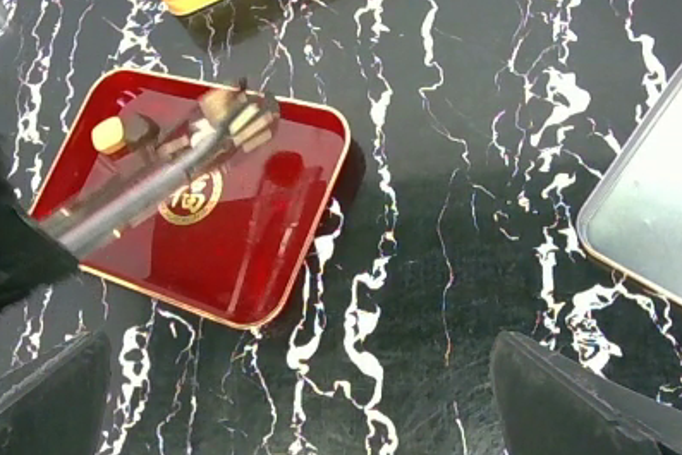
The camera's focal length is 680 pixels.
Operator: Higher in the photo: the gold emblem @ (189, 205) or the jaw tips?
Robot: the gold emblem @ (189, 205)
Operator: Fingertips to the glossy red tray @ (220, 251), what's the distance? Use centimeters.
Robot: ~34.4 cm
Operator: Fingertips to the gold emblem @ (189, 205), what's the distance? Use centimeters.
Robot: ~37.5 cm
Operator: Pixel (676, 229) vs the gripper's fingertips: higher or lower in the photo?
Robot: higher
